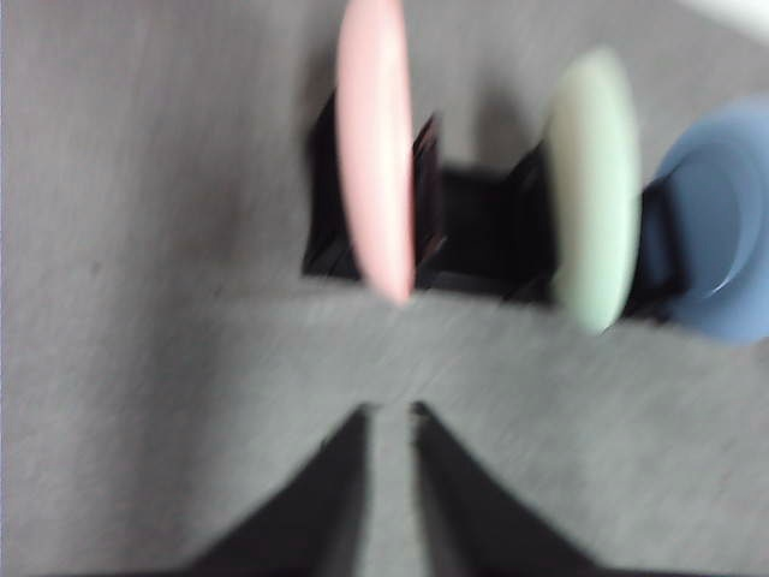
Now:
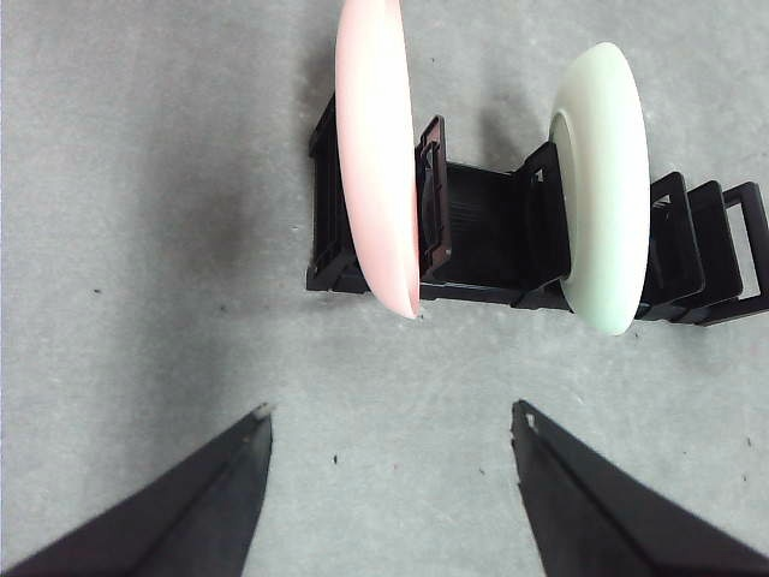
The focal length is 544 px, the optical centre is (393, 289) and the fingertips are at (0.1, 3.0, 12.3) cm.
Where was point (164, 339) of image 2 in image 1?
[159, 316]
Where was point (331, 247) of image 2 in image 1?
[327, 234]
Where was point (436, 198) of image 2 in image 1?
[431, 192]
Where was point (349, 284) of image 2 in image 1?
[344, 271]
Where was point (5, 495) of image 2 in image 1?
out of view
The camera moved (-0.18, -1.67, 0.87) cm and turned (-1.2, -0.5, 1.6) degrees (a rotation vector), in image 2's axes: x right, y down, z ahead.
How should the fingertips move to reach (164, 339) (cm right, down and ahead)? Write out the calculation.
In image 1: (159, 316)
Lens distortion: small
Without the rotation = (159, 316) rotated by (1.2, 0.5, -1.6) degrees = (166, 311)
Shift in y = 311 − 339 = -28 px
Pixels from centre = 311 − 289 = 22 px
Depth = (focal length × move down − pixels from centre × move ahead) ÷ shift = (544 × (-1.67) − 22 × 0.87) ÷ (-28) = (-908.48 − 19.14) ÷ (-28) = -927.62 ÷ (-28) = 33.1 cm
Right of the camera = (x − centre x) × depth ÷ focal length = (164 − 393) × 33.1 ÷ 544 = -13.9 cm
Down from the camera = (y − centre y) × depth ÷ focal length = (339 − 289) × 33.1 ÷ 544 = 3.0 cm
From the fingertips = (right, down, depth) − fingertips = (-13.9, 3.0, 33.1) − (0.1, 3.0, 12.3) = (-14.0, 0.0, 20.8) cm
If I closed now, would that point be between the fingertips? no
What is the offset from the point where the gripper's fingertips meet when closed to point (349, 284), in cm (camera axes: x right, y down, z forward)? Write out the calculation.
In image 1: (344, 271)
Lens distortion: small
Without the rotation = (344, 271) rotated by (1.2, 0.5, -1.6) degrees = (348, 261)
Shift in y = 261 − 284 = -23 px
Pixels from centre = 261 − 289 = -28 px
Depth = (focal length × move down − pixels from centre × move ahead) ÷ shift = (544 × (-1.67) − (-28) × 0.87) ÷ (-23) = (-908.48 − (-24.36)) ÷ (-23) = -884.12 ÷ (-23) = 38.4 cm
Right of the camera = (x − centre x) × depth ÷ focal length = (349 − 393) × 38.4 ÷ 544 = -3.1 cm
Down from the camera = (y − centre y) × depth ÷ focal length = (284 − 289) × 38.4 ÷ 544 = -0.4 cm
From the fingertips = (right, down, depth) − fingertips = (-3.1, -0.4, 38.4) − (0.1, 3.0, 12.3) = (-3.2, -3.4, 26.1) cm
If I closed now, would that point be between the fingertips? no
